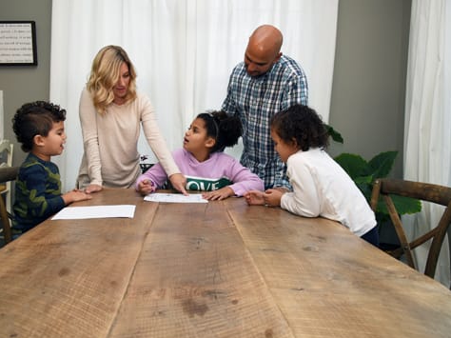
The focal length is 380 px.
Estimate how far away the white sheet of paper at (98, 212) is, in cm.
126.5
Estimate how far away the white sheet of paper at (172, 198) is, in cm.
156.2
